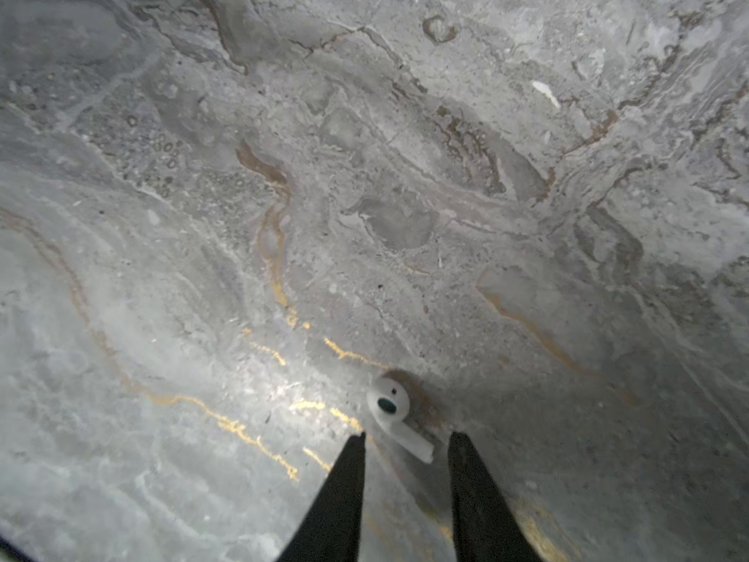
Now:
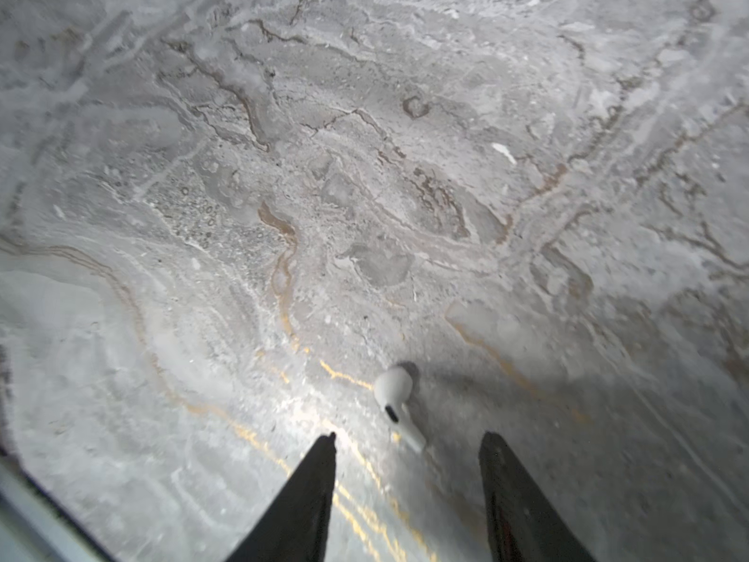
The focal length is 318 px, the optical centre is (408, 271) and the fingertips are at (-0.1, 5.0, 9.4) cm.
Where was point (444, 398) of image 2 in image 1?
[475, 378]
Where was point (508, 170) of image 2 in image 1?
[550, 115]
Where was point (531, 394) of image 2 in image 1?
[574, 372]
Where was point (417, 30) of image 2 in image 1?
out of view
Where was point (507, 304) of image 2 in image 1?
[548, 272]
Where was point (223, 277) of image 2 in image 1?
[193, 235]
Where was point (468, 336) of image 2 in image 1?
[503, 308]
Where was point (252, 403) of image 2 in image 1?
[239, 390]
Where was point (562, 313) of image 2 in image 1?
[609, 282]
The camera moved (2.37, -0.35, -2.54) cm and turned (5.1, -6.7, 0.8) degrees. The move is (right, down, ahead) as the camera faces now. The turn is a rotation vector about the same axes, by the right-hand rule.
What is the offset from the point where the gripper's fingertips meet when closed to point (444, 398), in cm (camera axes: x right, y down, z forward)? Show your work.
In image 1: (475, 378)
Lens distortion: small
Without the rotation = (475, 378) rotated by (-5.1, 6.7, -0.8) degrees = (520, 414)
Shift in x = 520 - 444 = 76 px
Pixels from centre = 520 - 408 = 112 px
Depth = (focal length * move right - pixels from centre * move ahead) / shift = (318 * 2.37 - 112 * (-2.54)) / 76 = (753.66 - (-284.48)) / 76 = 1038.14 / 76 = 13.7 cm
Right of the camera: about 1.6 cm
Down from the camera: about 5.1 cm
Offset = (right, down, depth) - fingertips = (1.6, 5.1, 13.7) - (-0.1, 5.0, 9.4) = (1.7, 0.1, 4.3) cm
Between the fingers? no
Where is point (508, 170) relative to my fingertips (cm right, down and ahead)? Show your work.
In image 1: (550, 115)
Lens distortion: small
Without the rotation = (550, 115) rotated by (-5.1, 6.7, -0.8) degrees = (588, 138)
Shift in x = 588 - 508 = 80 px
Pixels from centre = 588 - 408 = 180 px
Depth = (focal length * move right - pixels from centre * move ahead) / shift = (318 * 2.37 - 180 * (-2.54)) / 80 = (753.66 - (-457.2)) / 80 = 1210.86 / 80 = 15.1 cm
Right of the camera: about 4.8 cm
Down from the camera: about -4.5 cm
Offset = (right, down, depth) - fingertips = (4.8, -4.5, 15.1) - (-0.1, 5.0, 9.4) = (4.9, -9.5, 5.7) cm
Between the fingers? no
